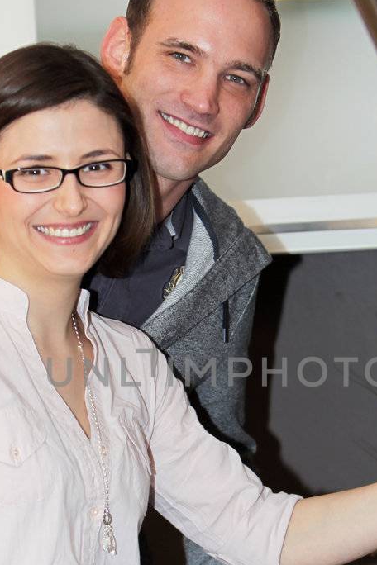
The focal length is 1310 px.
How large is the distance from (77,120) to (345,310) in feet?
3.54

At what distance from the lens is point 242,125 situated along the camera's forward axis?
6.04 ft

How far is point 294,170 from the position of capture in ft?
6.40

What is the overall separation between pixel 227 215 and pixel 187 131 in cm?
16

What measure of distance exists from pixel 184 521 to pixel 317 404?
0.84 metres

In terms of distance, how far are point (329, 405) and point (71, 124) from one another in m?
1.13

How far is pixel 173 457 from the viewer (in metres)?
1.54

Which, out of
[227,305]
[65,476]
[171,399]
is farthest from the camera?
[227,305]

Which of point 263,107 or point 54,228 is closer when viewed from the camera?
point 54,228

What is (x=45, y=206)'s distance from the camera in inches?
53.3

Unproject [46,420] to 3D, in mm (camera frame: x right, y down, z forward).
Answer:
(-141, 137, 1300)

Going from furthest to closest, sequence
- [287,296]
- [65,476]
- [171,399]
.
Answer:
[287,296], [171,399], [65,476]

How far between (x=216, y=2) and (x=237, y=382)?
0.55m

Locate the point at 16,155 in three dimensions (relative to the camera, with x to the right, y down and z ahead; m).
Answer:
(-0.18, -0.13, 1.36)

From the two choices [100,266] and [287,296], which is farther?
[287,296]

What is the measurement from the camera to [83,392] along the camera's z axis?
1.39 metres

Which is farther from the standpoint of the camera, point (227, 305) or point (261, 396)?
point (261, 396)

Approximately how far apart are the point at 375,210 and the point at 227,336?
29 cm

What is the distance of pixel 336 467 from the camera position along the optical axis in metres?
2.35

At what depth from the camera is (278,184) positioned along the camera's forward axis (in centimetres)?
196

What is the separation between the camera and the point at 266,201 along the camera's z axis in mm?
1954

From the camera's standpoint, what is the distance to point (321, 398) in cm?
237

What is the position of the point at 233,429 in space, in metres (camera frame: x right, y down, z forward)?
(0.07, 0.22, 1.93)
